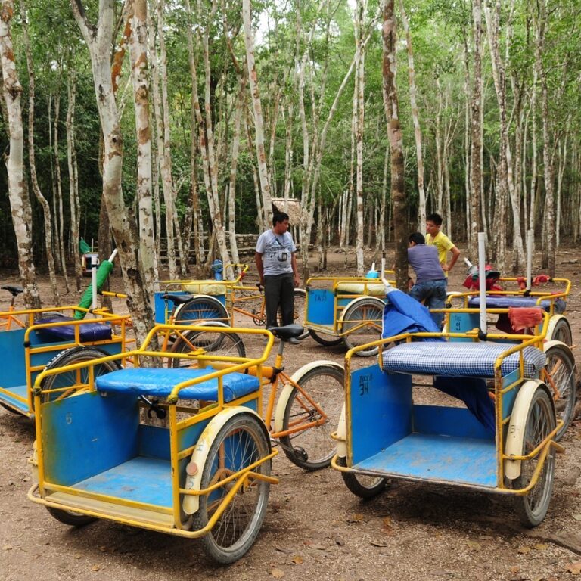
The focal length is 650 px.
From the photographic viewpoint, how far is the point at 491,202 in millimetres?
36281

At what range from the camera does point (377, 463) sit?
12.5ft

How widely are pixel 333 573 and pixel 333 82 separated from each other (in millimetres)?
25143

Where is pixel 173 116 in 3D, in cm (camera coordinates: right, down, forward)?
(-513, -766, 2848)

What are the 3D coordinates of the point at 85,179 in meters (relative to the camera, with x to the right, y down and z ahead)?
(-7.17, -3.89, 22.73)

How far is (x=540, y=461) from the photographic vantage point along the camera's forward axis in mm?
3576

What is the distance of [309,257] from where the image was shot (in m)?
30.0

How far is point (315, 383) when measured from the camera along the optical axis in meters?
4.73

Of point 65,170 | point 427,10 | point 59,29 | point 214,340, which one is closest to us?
point 214,340

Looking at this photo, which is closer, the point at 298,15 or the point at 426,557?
the point at 426,557

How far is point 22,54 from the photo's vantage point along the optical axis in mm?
18953

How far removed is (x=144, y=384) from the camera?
3.36 meters

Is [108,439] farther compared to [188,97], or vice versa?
[188,97]

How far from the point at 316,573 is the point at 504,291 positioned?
13.2ft

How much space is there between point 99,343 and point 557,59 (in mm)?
14921

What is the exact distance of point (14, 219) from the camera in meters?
8.35

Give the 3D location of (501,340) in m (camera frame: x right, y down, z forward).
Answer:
(2.02, 0.47, 6.19)

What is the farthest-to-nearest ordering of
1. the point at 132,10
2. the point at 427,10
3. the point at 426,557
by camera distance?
the point at 427,10
the point at 132,10
the point at 426,557

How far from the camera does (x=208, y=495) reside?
10.1 feet

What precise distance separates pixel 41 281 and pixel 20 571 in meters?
19.8

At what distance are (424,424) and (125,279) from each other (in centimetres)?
259

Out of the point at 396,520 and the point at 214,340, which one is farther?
the point at 214,340

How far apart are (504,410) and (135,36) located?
4904 mm
